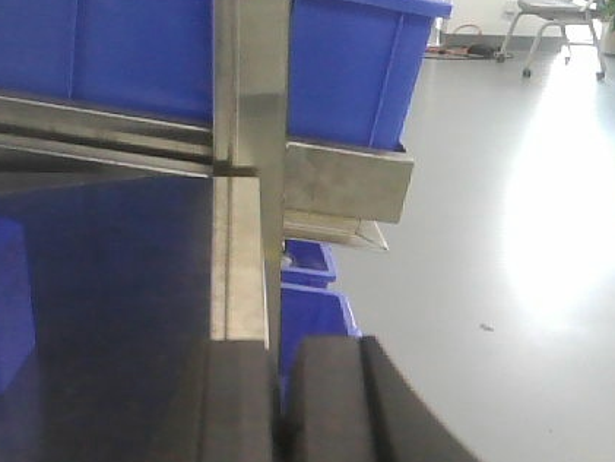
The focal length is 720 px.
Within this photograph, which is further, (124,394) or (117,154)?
(117,154)

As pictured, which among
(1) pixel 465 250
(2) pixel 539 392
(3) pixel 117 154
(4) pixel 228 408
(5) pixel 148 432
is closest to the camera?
(4) pixel 228 408

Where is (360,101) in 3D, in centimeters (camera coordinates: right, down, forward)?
(5.0, -12.3, 68.2)

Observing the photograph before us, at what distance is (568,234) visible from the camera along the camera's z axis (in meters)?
2.338

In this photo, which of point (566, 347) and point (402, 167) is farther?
point (566, 347)

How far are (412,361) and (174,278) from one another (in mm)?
1306

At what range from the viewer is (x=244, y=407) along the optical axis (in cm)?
9.6

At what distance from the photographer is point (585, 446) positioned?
1.444m

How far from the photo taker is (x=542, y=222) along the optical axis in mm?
2429

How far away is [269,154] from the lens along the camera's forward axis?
0.616m

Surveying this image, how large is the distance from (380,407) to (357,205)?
601mm

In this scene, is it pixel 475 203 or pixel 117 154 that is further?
pixel 475 203

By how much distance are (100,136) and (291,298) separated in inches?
23.43

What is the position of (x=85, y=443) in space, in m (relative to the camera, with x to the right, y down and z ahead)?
(-0.095, 0.091, 0.314)

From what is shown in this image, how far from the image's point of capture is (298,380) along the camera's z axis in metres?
0.104

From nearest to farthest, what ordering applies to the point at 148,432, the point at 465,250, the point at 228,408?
1. the point at 228,408
2. the point at 148,432
3. the point at 465,250

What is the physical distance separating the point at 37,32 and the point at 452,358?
4.246 ft

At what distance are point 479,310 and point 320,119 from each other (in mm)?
1328

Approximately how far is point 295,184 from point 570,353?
4.158 ft

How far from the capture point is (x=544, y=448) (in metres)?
1.436

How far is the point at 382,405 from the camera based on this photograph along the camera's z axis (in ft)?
0.317

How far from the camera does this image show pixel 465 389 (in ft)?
5.231

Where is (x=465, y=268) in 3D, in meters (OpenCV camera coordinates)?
(0.453, 0.106, 2.110)
